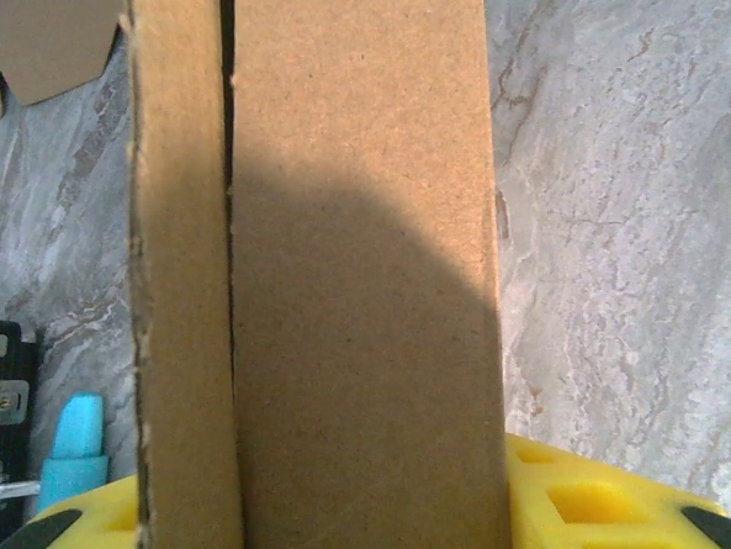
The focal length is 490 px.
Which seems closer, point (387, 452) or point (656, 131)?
point (387, 452)

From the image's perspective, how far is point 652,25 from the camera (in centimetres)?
20.0

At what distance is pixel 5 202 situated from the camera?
38.0cm

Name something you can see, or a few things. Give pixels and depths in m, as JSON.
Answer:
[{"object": "box", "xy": [364, 293], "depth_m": 0.069}]

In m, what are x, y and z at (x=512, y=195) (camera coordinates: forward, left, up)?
(0.212, -0.065, 0.035)

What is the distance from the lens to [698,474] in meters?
0.17

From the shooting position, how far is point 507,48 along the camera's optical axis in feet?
0.74

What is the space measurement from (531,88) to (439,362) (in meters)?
0.19

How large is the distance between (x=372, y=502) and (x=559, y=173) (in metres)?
0.18

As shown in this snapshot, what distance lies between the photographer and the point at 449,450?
0.07 metres

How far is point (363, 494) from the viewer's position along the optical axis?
68 mm

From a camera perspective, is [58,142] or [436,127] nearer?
[436,127]

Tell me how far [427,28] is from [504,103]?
16.5 cm

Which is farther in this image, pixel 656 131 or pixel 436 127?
pixel 656 131

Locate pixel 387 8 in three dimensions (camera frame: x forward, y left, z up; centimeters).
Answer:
(7.2, -0.3, 4.0)

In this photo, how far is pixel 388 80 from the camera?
2.81 inches

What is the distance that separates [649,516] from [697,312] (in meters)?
0.14

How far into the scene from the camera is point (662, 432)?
173mm
